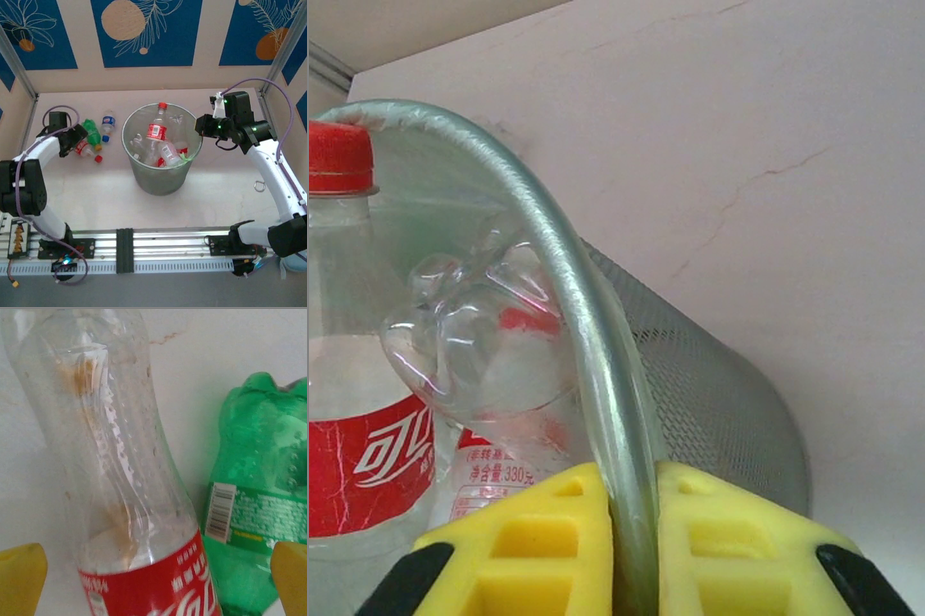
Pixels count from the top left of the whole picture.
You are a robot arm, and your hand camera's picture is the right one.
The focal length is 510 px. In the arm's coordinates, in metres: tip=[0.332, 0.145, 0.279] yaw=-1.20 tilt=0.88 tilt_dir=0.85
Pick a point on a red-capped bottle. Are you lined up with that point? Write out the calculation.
Red-capped bottle: pixel (316, 384)
Spot straight below the gripper: (833, 467)
Gap right in the image ≈ -0.108 m
Gap up in the image ≈ 0.025 m
Image right, in the arm's axes = (cos(yaw), sin(yaw)) = (cos(-1.20), sin(-1.20)) = (0.362, -0.932)
Image up, in the arm's axes = (-sin(yaw), cos(yaw)) = (0.932, 0.362)
Move = gap right × image right + gap up × image up = -0.108 × (0.362, -0.932) + 0.025 × (0.932, 0.362) = (-0.016, 0.110) m
Goal = tip + move = (0.332, 0.145) + (-0.016, 0.110) = (0.316, 0.255) m
Length of the move = √((-0.016)² + 0.110²) = 0.111 m
Lined up (within 0.02 m)? 0.111 ≥ 0.02, so no
